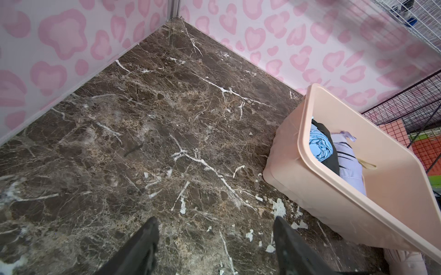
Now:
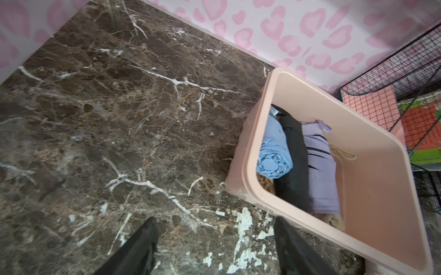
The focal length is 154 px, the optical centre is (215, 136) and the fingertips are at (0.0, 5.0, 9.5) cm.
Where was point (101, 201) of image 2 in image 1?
[167, 167]
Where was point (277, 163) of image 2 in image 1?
[320, 148]
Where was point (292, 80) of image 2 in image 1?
[326, 95]
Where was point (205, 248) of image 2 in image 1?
[247, 224]
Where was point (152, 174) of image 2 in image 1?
[206, 155]
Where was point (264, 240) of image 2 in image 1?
[297, 231]
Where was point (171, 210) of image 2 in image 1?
[219, 187]
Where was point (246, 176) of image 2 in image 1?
[302, 148]
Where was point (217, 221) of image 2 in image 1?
[257, 204]
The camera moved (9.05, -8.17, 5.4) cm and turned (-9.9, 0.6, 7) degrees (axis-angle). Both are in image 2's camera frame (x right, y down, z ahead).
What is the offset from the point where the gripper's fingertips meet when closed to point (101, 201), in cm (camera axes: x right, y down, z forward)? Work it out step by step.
In image 1: (167, 167)
Lens distortion: small
Without the rotation = (167, 167) rotated by (9.9, -0.6, -7) degrees = (169, 146)
Disparity in x = 169 - 101 = 68 px
Pixels from centre = 169 - 215 = -46 px
Depth = (focal length × move right - pixels from centre × move ahead) / disparity = (154 × 9.05 - (-46) × 5.4) / 68 = (1393.7 - (-248.4)) / 68 = 1642.1 / 68 = 24.1 cm
Right of the camera ≈ -17.7 cm
Down from the camera ≈ 9.4 cm
Offset = (right, down, depth) - fingertips = (-17.7, 9.4, 24.1) - (0.0, 5.0, 9.5) = (-17.7, 4.4, 14.6) cm
Between the fingers? no
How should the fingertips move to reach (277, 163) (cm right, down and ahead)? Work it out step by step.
In image 1: (320, 148)
Lens distortion: small
Without the rotation = (320, 148) rotated by (9.9, -0.6, -7) degrees = (318, 109)
Disparity in y = 109 - 163 = -54 px
Pixels from centre = 109 - 136 = -27 px
Depth = (focal length × move down - pixels from centre × move ahead) / disparity = (154 × (-8.17) - (-27) × 5.4) / (-54) = (-1258.18 - (-145.8)) / (-54) = -1112.38 / (-54) = 20.6 cm
Right of the camera ≈ 8.3 cm
Down from the camera ≈ 3.4 cm
Offset = (right, down, depth) - fingertips = (8.3, 3.4, 20.6) - (0.0, 5.0, 9.5) = (8.3, -1.6, 11.1) cm
Between the fingers? no
